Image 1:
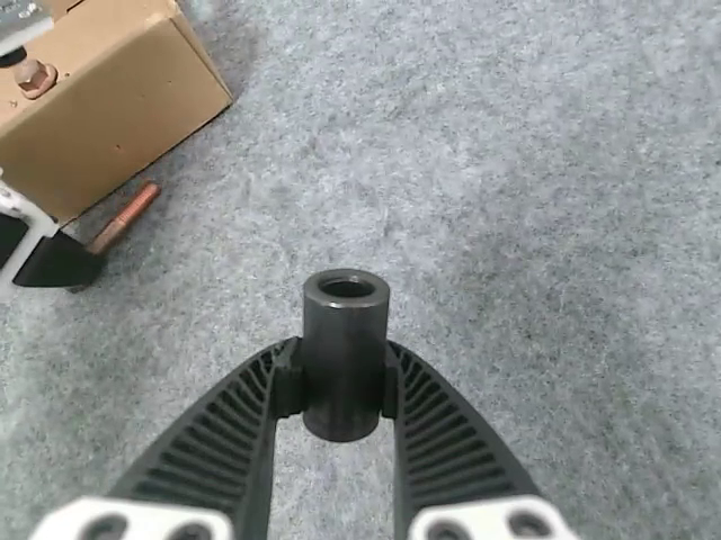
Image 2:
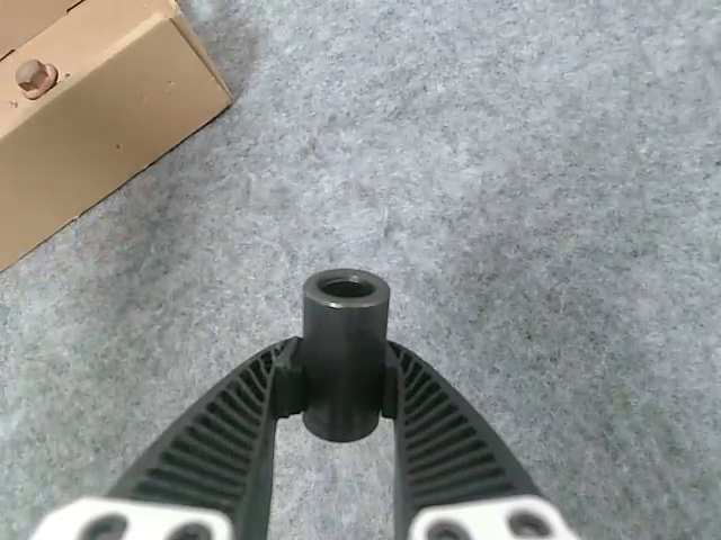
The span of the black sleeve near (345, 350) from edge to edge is 2.0 cm.
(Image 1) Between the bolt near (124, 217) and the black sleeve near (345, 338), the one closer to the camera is the black sleeve.
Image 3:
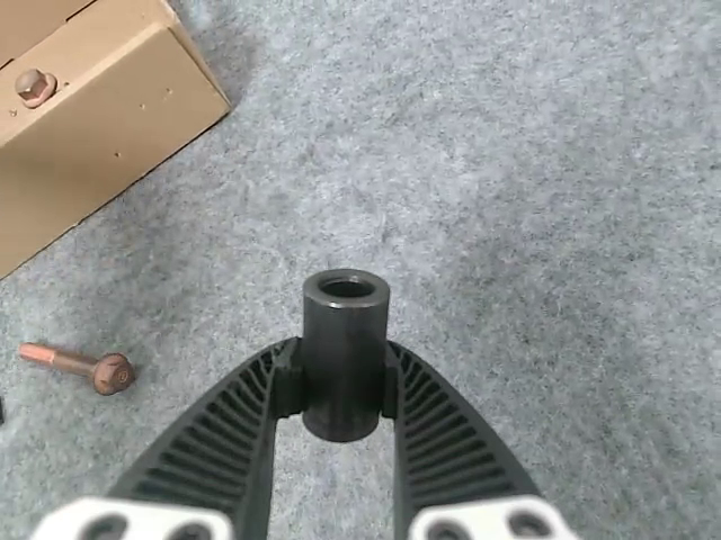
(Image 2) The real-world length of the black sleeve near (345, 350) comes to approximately 4.3 cm.
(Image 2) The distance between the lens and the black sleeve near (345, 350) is 11.8 cm.
